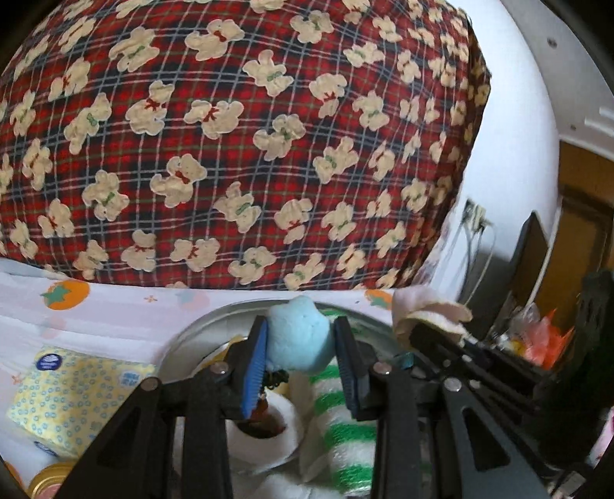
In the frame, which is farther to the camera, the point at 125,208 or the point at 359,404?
the point at 125,208

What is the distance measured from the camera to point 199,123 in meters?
0.252

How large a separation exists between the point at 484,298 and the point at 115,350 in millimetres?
1298

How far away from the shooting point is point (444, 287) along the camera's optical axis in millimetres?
712

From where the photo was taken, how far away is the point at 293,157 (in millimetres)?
334

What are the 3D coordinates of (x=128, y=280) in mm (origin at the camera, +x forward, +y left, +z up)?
(300, 285, -46)

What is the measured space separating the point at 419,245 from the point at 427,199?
0.116 m

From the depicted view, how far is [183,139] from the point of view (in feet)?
0.828

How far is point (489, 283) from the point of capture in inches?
34.53

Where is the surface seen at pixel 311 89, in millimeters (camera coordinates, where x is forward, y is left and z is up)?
(289, -8, 233)

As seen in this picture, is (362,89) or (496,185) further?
(496,185)

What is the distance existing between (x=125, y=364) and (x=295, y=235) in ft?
1.039

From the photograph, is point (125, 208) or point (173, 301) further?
point (173, 301)

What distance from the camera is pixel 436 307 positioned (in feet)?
0.429

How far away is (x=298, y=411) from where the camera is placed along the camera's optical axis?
0.458 feet

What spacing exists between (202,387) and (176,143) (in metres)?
0.292

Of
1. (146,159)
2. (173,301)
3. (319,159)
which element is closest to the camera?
(146,159)

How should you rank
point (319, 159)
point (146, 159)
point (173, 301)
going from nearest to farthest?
point (146, 159)
point (173, 301)
point (319, 159)

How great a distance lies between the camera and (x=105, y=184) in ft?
0.729

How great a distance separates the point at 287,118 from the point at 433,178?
1.239 ft

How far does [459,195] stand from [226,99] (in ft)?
1.742

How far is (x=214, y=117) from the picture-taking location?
257mm

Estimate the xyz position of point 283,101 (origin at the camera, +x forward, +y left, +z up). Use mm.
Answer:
(283, 30, 207)
